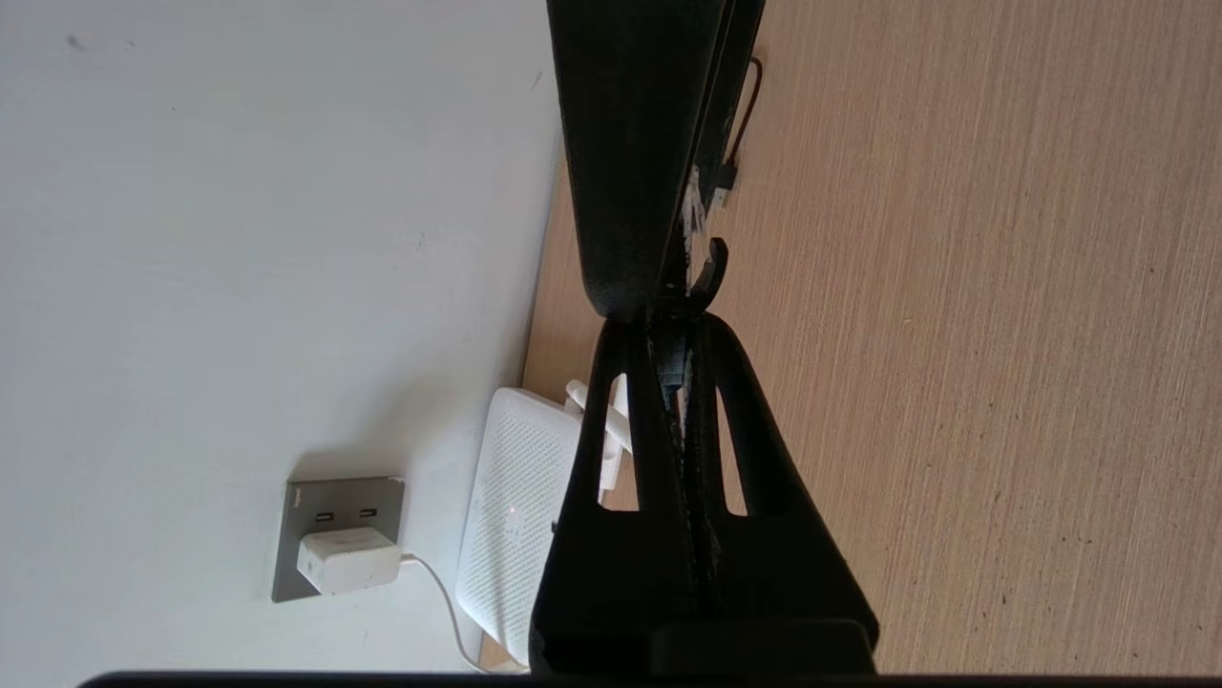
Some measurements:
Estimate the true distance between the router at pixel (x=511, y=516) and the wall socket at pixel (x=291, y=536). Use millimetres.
Around 158 millimetres, point to point.
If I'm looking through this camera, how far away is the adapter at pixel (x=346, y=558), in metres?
I'd estimate 0.428 metres.
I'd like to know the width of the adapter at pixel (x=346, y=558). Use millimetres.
Roughly 44 millimetres.
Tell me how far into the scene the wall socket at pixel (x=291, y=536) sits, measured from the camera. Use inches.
The depth is 17.1 inches.
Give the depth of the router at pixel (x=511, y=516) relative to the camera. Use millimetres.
Around 493 millimetres.
